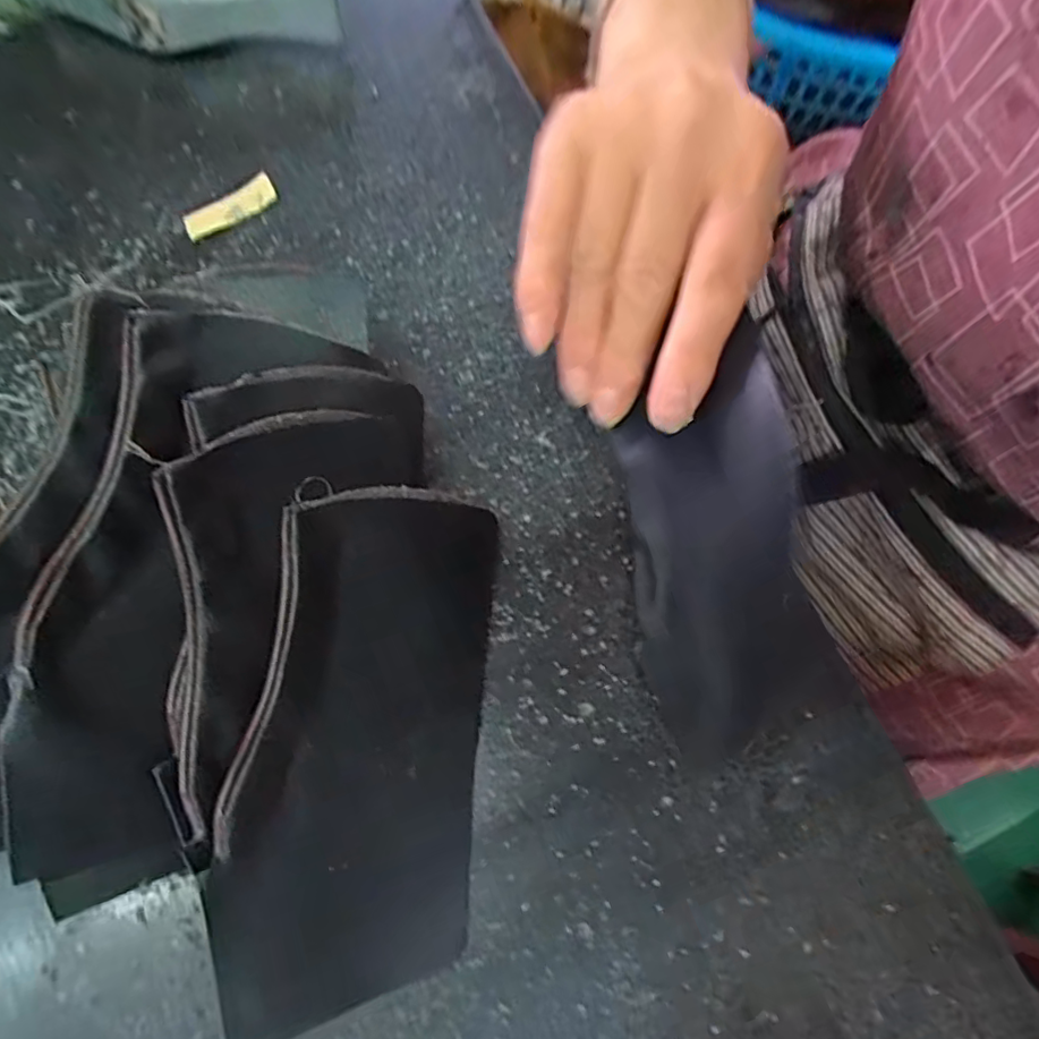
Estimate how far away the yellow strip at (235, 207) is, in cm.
25.7
